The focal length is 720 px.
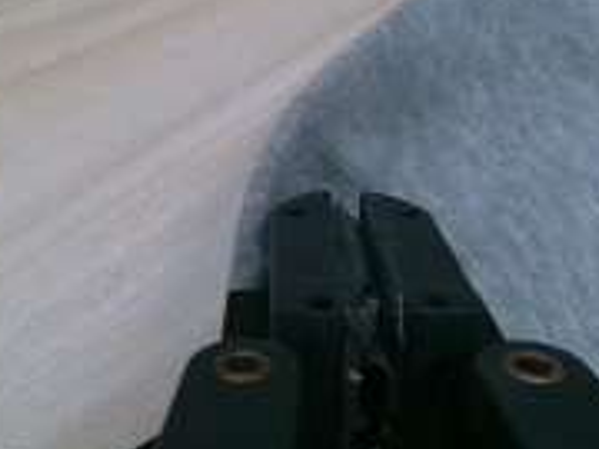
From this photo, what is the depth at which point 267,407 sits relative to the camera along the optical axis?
0.067 meters

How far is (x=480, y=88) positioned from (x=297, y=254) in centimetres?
5.6

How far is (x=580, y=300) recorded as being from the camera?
0.343 ft

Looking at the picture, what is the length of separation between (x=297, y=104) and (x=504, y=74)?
3.9cm

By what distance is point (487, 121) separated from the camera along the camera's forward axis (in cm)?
12.6

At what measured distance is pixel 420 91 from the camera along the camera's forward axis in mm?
124

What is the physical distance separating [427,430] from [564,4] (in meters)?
0.093

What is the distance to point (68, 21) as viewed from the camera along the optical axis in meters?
0.143

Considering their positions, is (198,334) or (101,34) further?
(101,34)

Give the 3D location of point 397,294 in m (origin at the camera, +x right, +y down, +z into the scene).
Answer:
(0.011, 0.008, 0.081)

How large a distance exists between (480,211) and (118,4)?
0.084 m

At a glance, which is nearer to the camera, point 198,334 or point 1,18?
point 198,334

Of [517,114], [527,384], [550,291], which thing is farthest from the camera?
[517,114]

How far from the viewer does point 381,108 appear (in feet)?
0.399

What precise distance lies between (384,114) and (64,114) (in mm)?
59

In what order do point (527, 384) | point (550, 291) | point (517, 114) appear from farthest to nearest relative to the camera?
point (517, 114) → point (550, 291) → point (527, 384)

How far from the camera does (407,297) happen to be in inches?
3.13

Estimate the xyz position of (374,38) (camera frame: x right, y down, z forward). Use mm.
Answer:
(13, -32, 122)

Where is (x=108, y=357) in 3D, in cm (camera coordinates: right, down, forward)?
(-3.0, 2.1, 11.4)

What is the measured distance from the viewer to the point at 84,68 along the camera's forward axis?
13.8cm

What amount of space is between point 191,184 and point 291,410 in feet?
0.227

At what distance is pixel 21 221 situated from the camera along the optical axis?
0.123 metres

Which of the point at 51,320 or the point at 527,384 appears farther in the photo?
the point at 51,320
